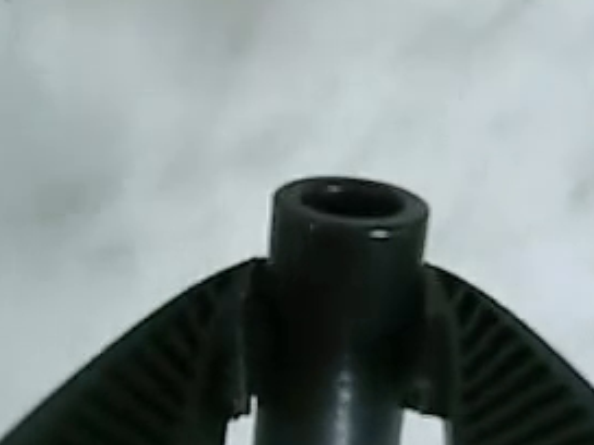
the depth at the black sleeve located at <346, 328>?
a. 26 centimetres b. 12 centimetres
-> b
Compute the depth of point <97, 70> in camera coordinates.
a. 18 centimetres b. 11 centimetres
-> a
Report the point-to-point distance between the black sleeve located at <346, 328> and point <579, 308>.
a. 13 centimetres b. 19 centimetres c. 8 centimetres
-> c
